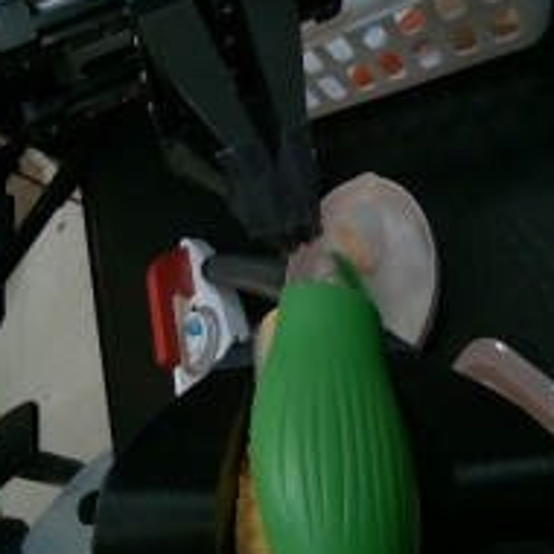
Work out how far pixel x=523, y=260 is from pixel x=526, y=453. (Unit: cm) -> Approx. 24.2cm
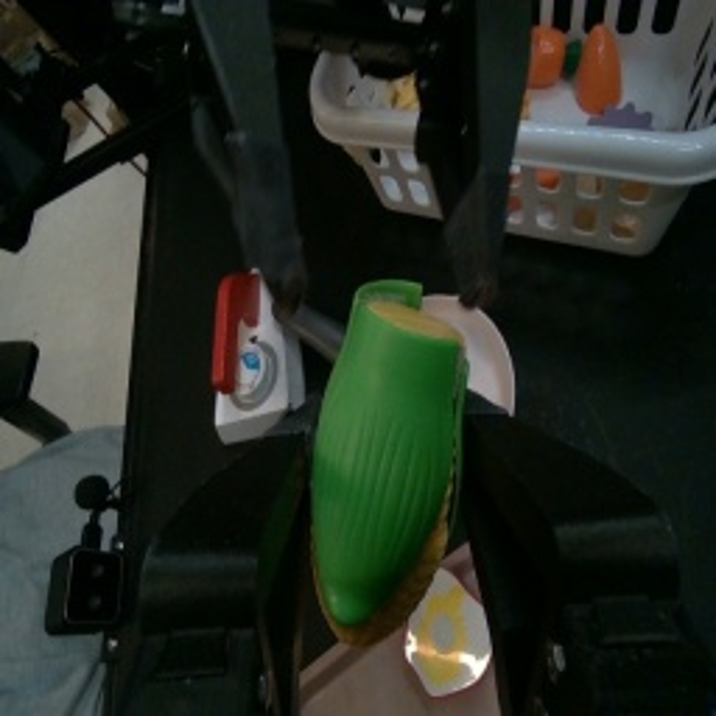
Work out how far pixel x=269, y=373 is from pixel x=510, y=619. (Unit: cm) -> Approx. 29.2cm
